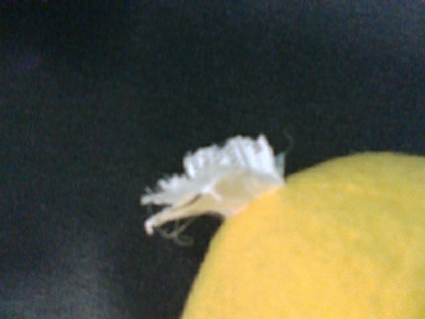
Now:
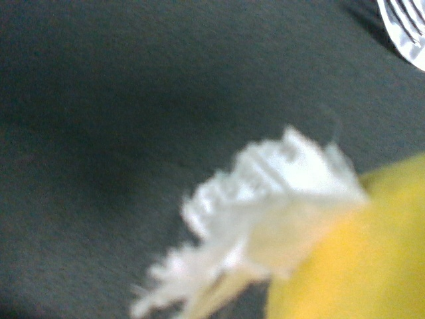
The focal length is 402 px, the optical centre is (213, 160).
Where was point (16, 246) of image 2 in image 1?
out of view
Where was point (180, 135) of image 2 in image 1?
out of view
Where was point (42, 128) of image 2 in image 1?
out of view
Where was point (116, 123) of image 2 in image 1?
out of view
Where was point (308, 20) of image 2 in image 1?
out of view
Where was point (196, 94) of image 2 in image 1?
out of view
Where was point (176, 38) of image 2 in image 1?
out of view
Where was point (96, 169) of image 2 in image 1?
out of view
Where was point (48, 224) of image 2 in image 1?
out of view
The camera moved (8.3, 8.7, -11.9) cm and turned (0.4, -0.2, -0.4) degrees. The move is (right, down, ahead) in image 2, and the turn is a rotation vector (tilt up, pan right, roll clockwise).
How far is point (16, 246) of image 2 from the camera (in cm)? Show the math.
Match in image 1: out of view, so can't triangulate
Depth: about 21.4 cm
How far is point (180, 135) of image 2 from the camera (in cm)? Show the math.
Match in image 1: out of view, so can't triangulate
Depth: about 21.2 cm
